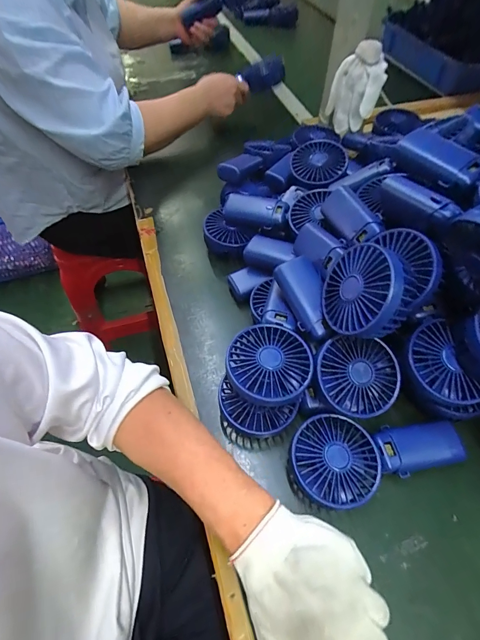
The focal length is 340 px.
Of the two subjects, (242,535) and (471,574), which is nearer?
(242,535)

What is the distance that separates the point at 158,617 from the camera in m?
0.401

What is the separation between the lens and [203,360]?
0.440 m

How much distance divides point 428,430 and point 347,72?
0.549 metres

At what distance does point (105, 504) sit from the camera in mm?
383

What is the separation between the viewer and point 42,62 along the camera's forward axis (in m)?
0.496

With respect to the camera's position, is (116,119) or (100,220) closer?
(116,119)

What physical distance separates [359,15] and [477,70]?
18.99 inches

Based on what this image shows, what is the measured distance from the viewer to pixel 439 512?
344 millimetres

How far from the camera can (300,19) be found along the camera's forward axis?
3.614 feet

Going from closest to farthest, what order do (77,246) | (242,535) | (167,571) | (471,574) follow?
(242,535)
(471,574)
(167,571)
(77,246)

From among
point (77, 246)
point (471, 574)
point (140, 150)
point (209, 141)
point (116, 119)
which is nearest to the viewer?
point (471, 574)

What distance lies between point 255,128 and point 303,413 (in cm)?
66.5

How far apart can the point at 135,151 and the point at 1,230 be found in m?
0.928

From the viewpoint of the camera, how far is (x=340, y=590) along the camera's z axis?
0.835 ft

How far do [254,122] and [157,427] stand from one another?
0.698m

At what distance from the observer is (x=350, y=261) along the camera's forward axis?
1.071ft

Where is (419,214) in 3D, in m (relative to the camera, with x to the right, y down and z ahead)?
(0.178, -0.105, 0.336)

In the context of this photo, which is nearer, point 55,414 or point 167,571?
point 55,414

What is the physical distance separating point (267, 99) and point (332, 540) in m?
0.800

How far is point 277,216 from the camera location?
1.557ft

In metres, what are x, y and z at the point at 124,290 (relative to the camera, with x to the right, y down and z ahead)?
(-0.450, -0.116, 1.328)

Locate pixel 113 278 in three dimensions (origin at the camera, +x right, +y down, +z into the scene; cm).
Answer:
(-47.5, -15.6, 127.2)
